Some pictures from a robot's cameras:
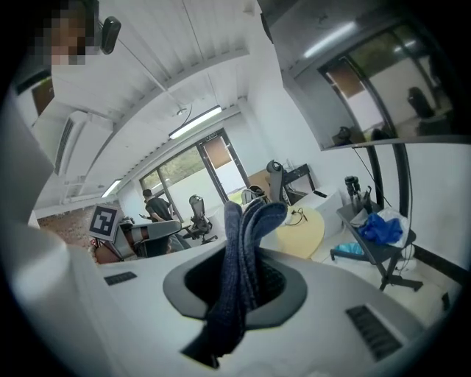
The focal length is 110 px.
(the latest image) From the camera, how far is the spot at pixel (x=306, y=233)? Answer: 0.5 meters
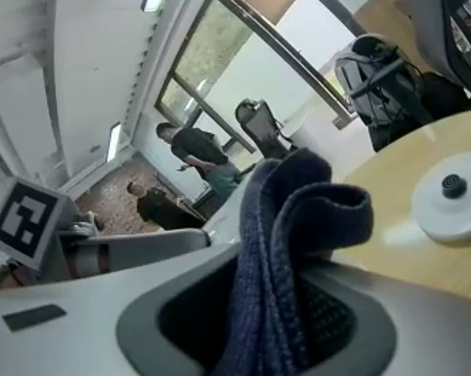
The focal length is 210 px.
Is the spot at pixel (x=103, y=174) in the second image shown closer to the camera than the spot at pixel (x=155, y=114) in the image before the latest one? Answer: no
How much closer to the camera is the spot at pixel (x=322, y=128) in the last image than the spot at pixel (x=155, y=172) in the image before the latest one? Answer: 1.0 meters
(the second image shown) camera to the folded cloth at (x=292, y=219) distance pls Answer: 0.1 meters
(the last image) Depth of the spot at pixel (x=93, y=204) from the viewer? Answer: 3.8 meters
